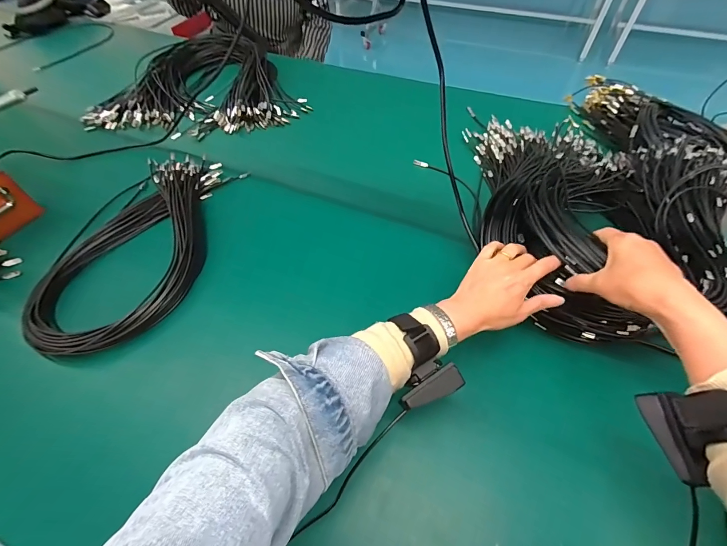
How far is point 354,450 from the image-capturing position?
12.21 inches

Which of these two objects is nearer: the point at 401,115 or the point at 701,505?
the point at 701,505

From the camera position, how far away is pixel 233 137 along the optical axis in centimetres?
84.7

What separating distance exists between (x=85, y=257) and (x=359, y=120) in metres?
0.734

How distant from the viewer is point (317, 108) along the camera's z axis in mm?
947

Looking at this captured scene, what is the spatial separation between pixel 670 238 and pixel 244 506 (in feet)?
1.999

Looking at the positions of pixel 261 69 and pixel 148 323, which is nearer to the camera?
pixel 148 323

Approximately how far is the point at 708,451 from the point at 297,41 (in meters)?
1.661

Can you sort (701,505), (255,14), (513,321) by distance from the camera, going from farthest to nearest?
(255,14), (513,321), (701,505)

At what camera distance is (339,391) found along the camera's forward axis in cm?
29.0

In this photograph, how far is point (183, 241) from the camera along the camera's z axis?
561 millimetres

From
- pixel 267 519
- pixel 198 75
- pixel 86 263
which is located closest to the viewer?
pixel 267 519

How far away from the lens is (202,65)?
109.3cm

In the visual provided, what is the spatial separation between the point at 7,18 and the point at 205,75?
0.887 meters

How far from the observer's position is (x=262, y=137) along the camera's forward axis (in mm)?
849

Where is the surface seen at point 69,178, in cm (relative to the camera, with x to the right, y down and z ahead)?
(-62.0, -20.0, 70.5)

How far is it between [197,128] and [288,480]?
2.832ft

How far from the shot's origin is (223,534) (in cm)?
19.2

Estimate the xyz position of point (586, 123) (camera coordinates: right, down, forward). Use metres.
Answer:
(0.565, -0.379, 0.846)

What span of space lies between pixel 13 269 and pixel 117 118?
19.62 inches

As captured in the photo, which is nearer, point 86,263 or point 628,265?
point 628,265

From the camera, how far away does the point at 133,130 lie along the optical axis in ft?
2.892

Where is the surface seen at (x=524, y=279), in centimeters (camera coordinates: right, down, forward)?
(19.2, 0.8, 39.7)
